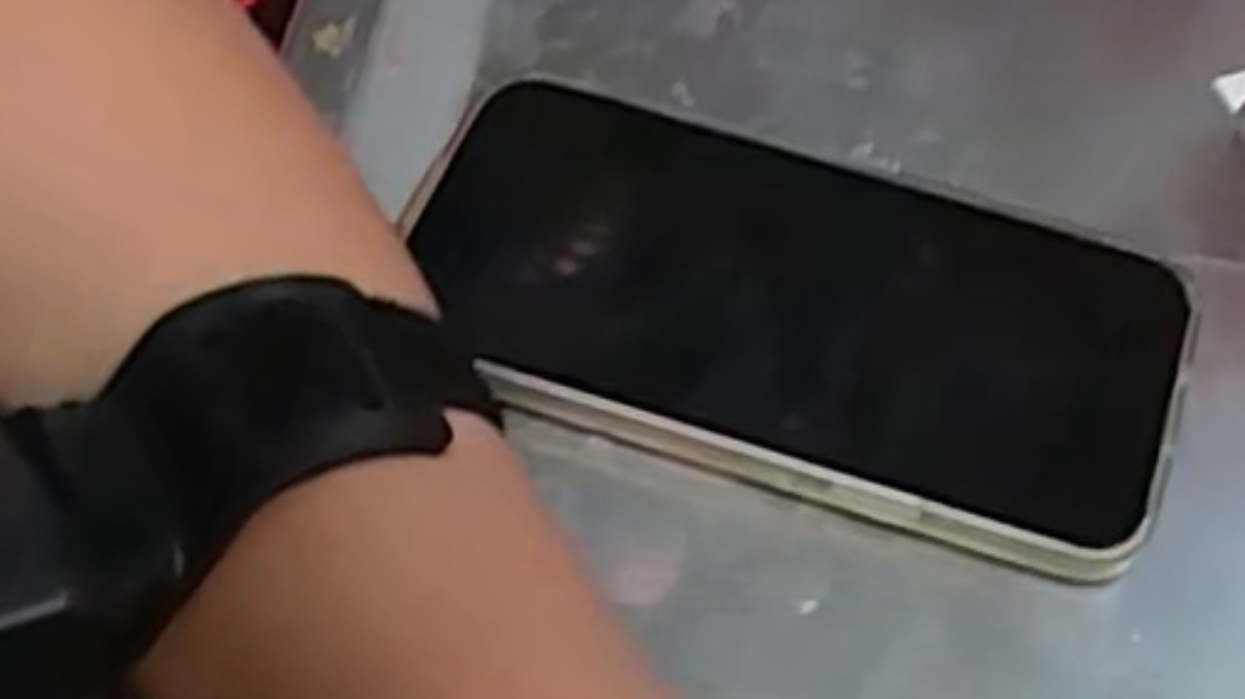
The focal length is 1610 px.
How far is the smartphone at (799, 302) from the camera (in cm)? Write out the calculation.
Edge pixels: (412, 212), (1172, 438)
Actual size across the view ≈ 16.1 cm
Size in pixels = √((1172 − 412)² + (438 − 212)²) = 793 px
Distance from the camera = focal length × actual size ÷ size in pixels = 1610 × 16.1 ÷ 793 = 32.7 cm
